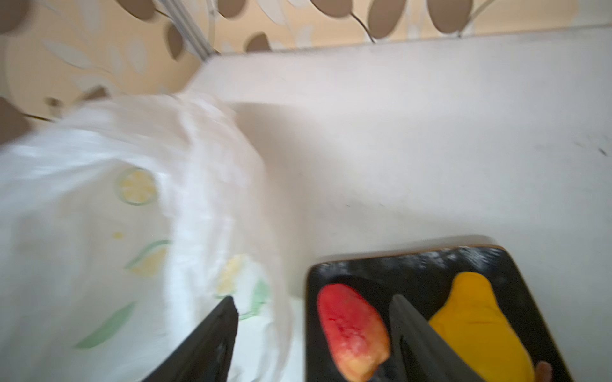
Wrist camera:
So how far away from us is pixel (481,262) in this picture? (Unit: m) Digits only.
0.205
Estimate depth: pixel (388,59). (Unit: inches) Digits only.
16.3
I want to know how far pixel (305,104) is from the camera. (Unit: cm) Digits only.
41.1
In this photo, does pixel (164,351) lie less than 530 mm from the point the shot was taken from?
Yes
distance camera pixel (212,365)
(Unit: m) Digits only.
0.079
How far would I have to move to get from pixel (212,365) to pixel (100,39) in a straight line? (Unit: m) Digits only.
0.646
